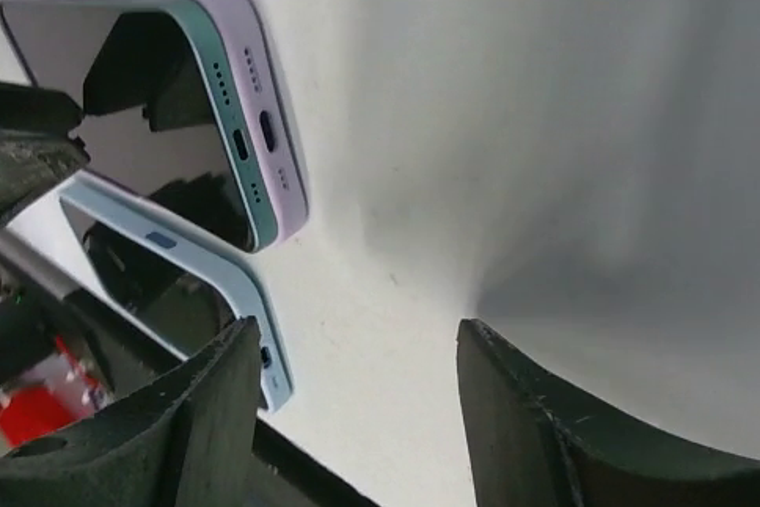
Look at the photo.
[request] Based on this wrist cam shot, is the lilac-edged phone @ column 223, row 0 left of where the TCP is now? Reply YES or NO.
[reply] YES
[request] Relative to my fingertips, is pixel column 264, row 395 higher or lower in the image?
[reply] lower
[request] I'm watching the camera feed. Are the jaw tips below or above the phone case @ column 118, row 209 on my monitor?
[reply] below
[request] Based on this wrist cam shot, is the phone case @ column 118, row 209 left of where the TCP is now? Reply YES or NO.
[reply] YES
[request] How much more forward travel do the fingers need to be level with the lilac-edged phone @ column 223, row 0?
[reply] ~59 mm
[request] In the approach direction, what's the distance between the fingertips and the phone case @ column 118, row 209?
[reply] ~108 mm
